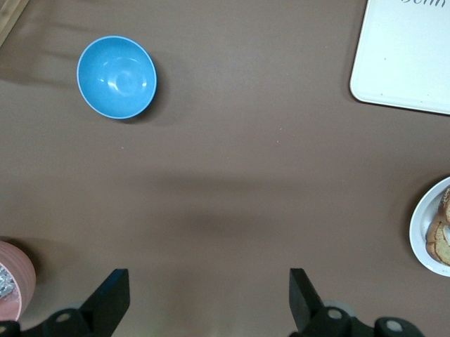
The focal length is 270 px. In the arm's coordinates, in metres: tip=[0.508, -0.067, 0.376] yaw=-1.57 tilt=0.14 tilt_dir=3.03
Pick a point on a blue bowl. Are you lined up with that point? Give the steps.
Blue bowl: at (116, 73)
Spot straight below the gripper: (224, 159)
Offset right in the image ≈ -0.194 m
Offset up in the image ≈ 0.162 m
Image right, in the arm's axes = (cos(yaw), sin(yaw)) = (cos(-1.57), sin(-1.57)) = (0.001, -1.000)
Image up, in the arm's axes = (-sin(yaw), cos(yaw)) = (1.000, 0.001)
Move = offset right × image right + offset up × image up = -0.194 × (0.001, -1.000) + 0.162 × (1.000, 0.001) = (0.162, 0.194) m
Goal = tip + move = (0.508, -0.067) + (0.162, 0.194) = (0.670, 0.127) m
Length of the move = √(0.162² + 0.194²) = 0.253 m
Lined up (within 0.02 m)? 0.253 ≥ 0.02, so no
